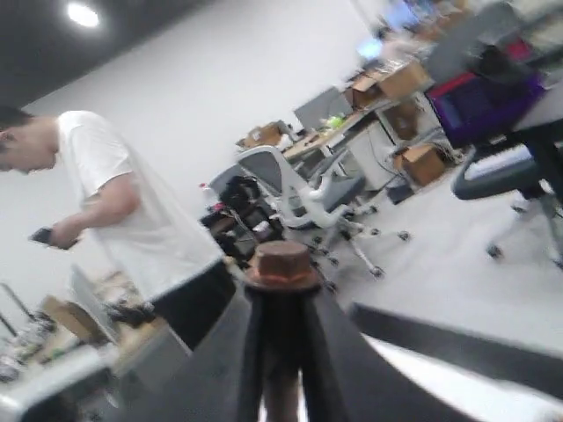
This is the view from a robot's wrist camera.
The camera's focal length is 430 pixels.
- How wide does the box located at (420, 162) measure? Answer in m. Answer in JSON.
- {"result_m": 0.29}
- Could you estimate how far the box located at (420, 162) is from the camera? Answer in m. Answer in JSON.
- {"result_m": 3.59}
